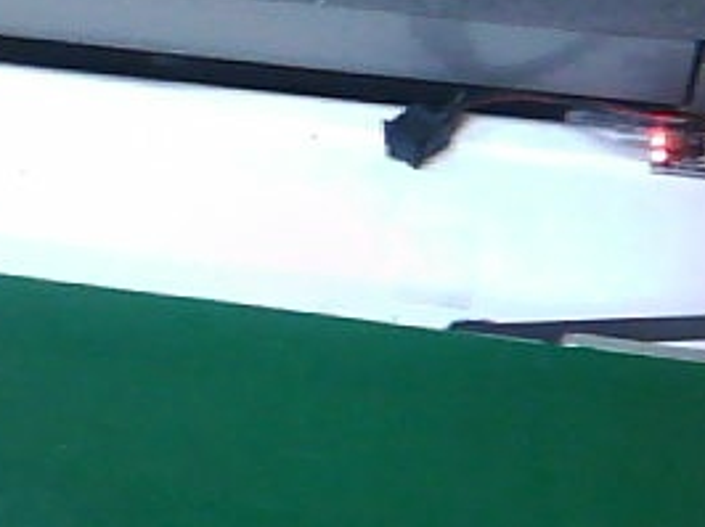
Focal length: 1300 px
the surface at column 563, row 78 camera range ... 0.562 m
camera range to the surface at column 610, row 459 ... 0.375 m
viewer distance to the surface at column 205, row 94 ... 0.584 m
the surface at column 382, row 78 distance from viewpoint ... 0.580 m
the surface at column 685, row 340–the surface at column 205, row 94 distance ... 0.263 m
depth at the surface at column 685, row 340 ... 0.407 m
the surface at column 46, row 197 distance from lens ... 0.546 m
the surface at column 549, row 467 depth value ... 0.374 m
